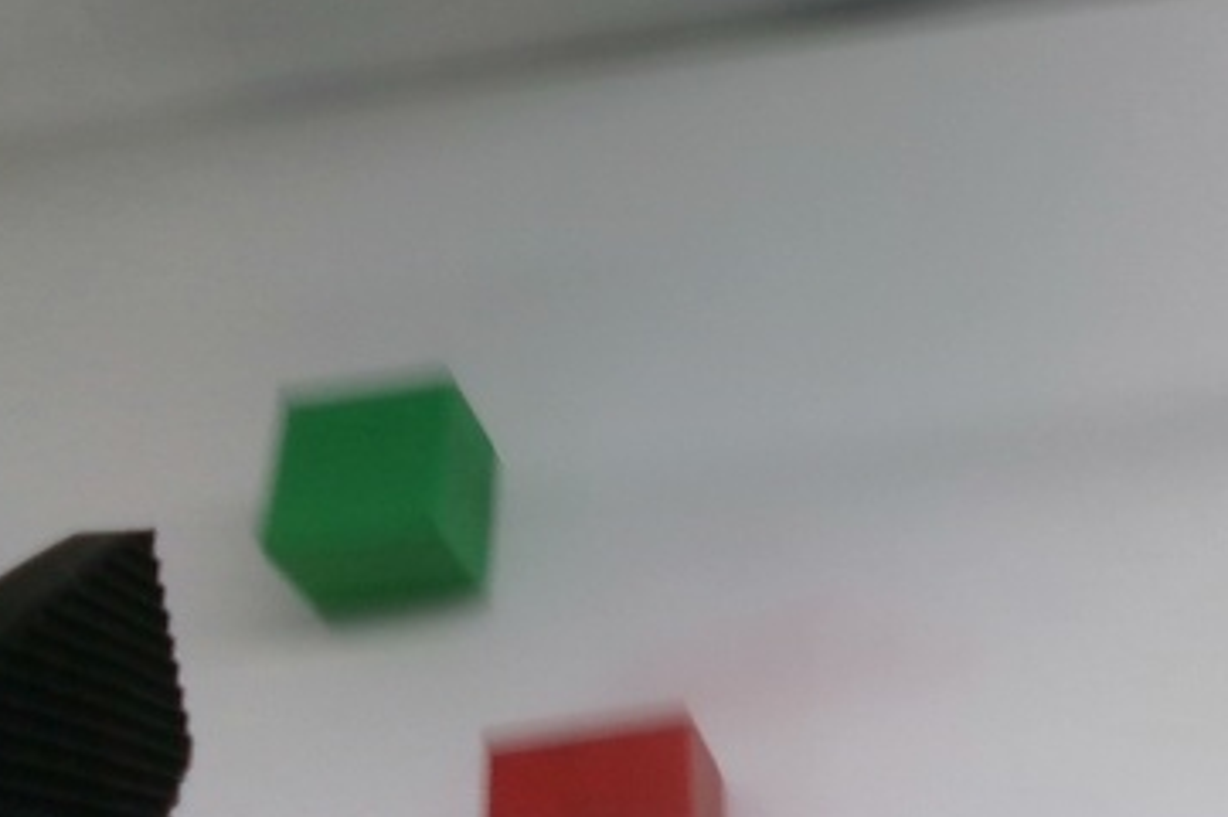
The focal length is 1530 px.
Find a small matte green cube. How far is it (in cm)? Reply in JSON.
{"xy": [375, 536], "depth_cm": 43.5}
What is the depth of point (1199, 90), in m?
0.556
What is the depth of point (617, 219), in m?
0.563
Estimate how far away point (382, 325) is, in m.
0.550
